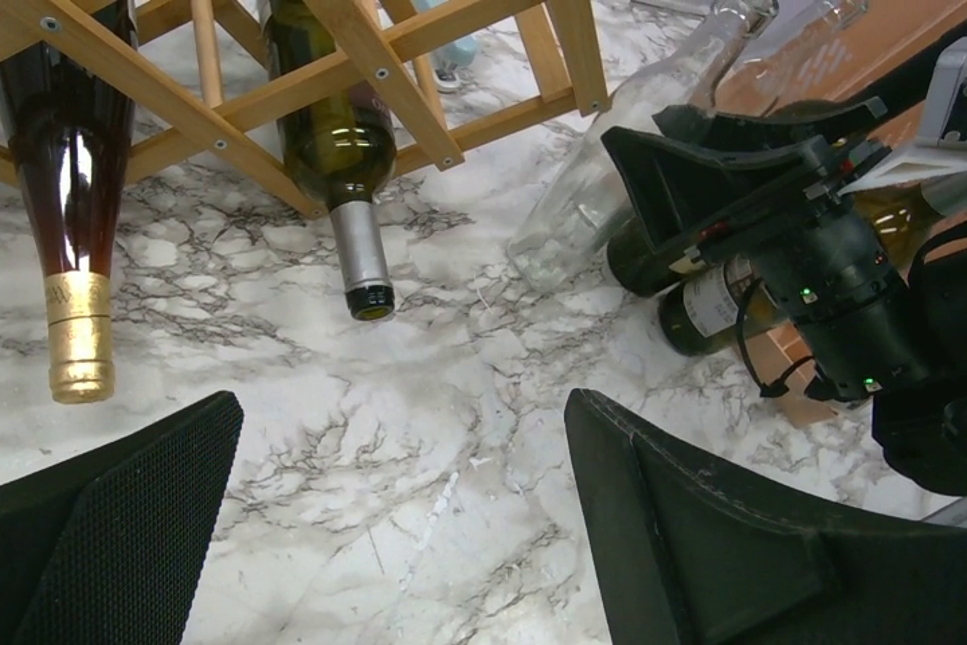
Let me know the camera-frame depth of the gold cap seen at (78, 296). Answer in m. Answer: About 0.29m from the camera.
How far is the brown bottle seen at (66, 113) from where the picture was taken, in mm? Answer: 299mm or so.
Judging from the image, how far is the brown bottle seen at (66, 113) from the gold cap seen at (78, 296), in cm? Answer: I get 10cm.
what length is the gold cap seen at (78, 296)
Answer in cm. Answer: Around 7cm, longest side.
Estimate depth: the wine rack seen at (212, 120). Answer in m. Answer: 0.32m.
